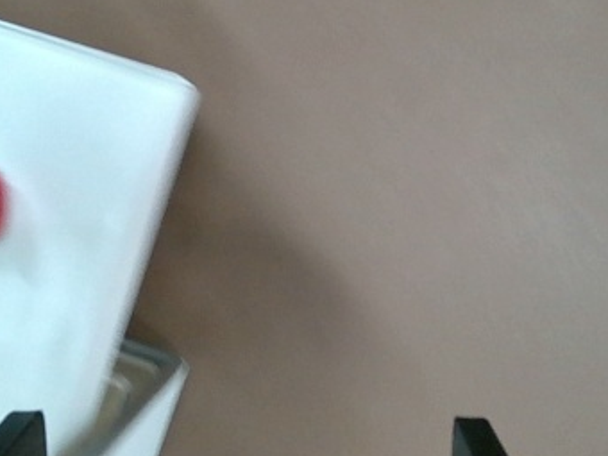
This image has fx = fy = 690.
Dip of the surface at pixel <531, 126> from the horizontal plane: 0°
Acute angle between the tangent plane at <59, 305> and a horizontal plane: 2°
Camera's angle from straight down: 8°
